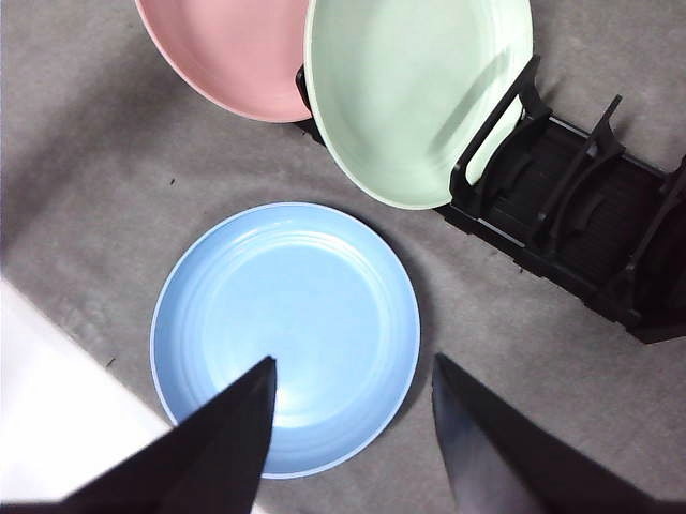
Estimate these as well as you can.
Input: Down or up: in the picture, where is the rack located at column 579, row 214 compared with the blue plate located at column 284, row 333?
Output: up
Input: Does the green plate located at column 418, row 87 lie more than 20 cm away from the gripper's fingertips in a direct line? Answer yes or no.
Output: yes
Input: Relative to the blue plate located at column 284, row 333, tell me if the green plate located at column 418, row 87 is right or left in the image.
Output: right
